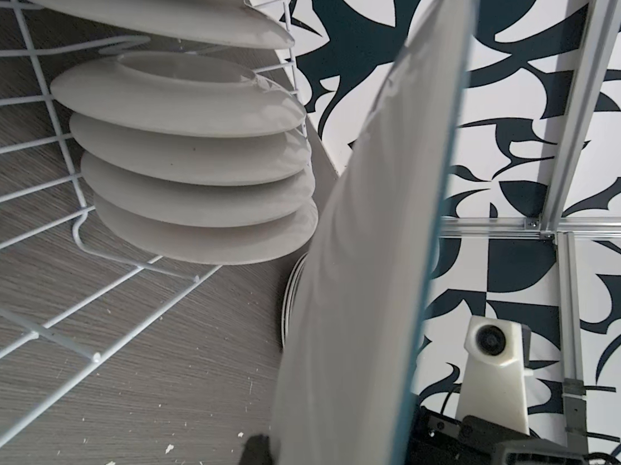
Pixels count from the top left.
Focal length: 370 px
[request] What is the distance between the camera and pixel (404, 8)? Report lengths in inches.
[reply] 21 inches
[request] What distance is there between pixel (509, 164) and pixel (404, 8)? Report lengths in inches.
[reply] 15 inches
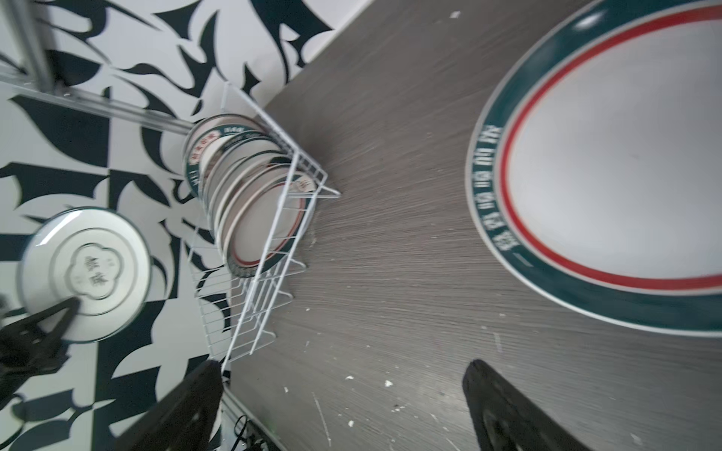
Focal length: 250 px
[request] What is the distance between the camera and pixel (511, 276)? Report lengths in inches.
[reply] 9 inches
[request] What distance is there between pixel (511, 276) and pixel (61, 312)? Report lengths in inches.
[reply] 24 inches
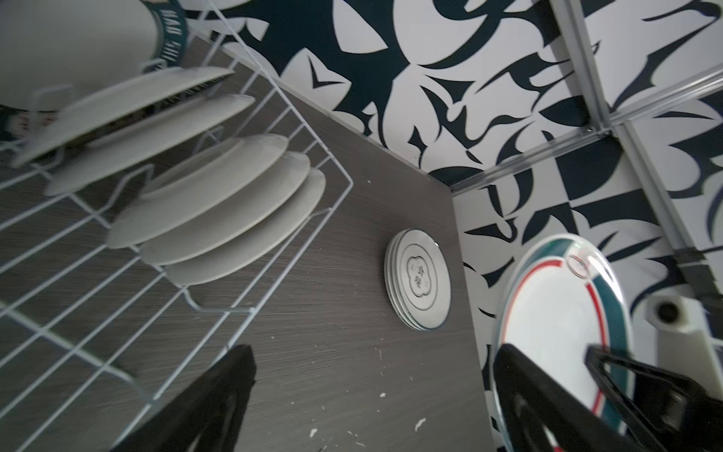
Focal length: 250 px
[request] What is the distance between the camera and pixel (408, 300)? Report lengths in inches.
[reply] 20 inches
[request] What distance is there between pixel (465, 251) and pixel (574, 317)? Report lengths in inches.
[reply] 26 inches
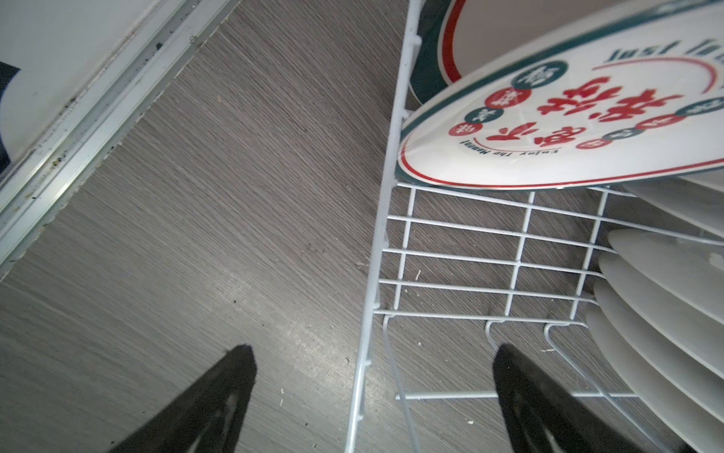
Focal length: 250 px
[request] What is the distance between the camera and pixel (262, 340)? Report lengths in inches.
[reply] 9 inches
[request] What distance is there between pixel (519, 339) and pixel (88, 106)? Report lengths in inches.
[reply] 18 inches
